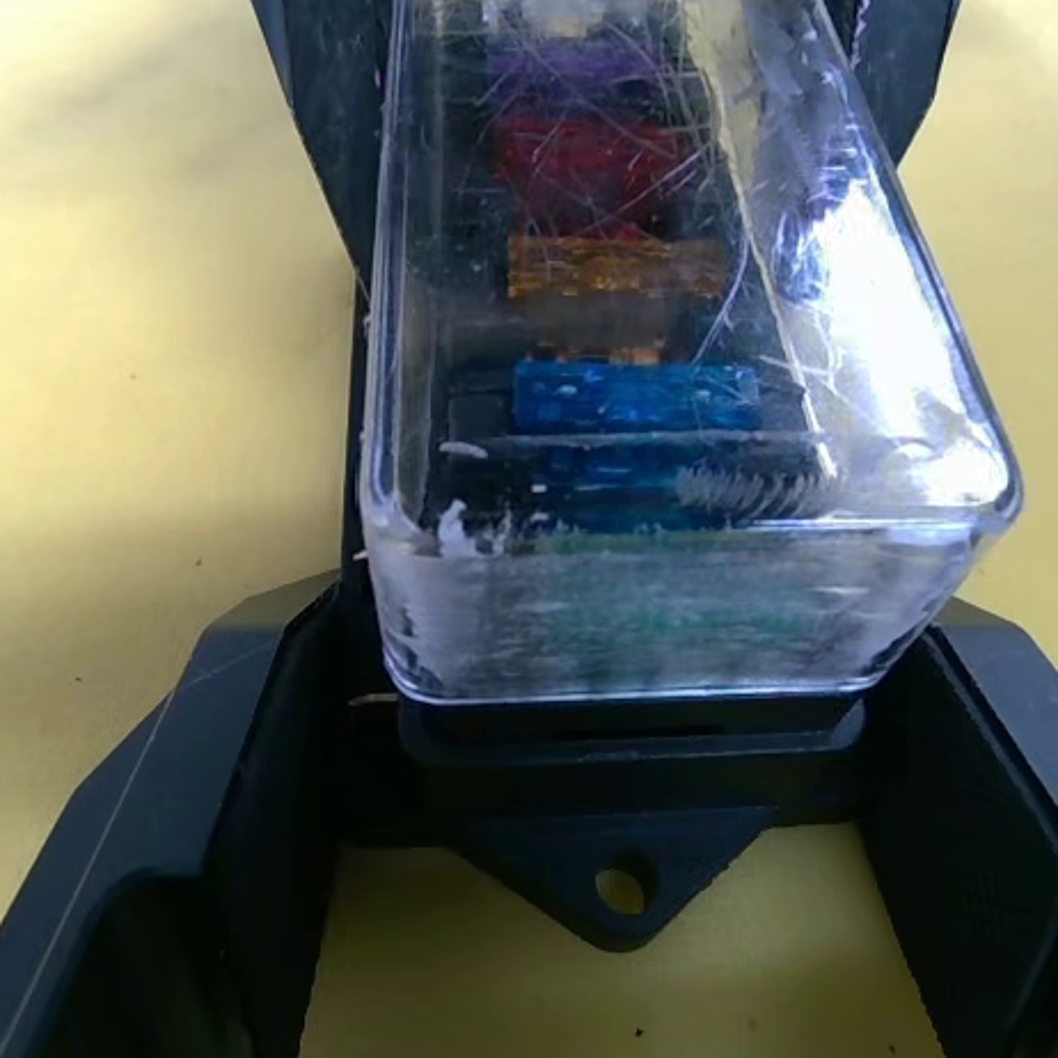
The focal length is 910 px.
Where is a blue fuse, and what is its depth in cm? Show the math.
Pixel: (562, 397)
Edges: (514, 397), (759, 397)
Span in pixels = 759 − 514 = 245 px
Real span ≈ 1.7 cm
Depth = focal length × real span / span in pixels = 910 × 1.7 / 245 = 6.3 cm
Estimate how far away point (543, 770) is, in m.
0.072
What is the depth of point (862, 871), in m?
0.084
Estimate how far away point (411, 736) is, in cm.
7.1
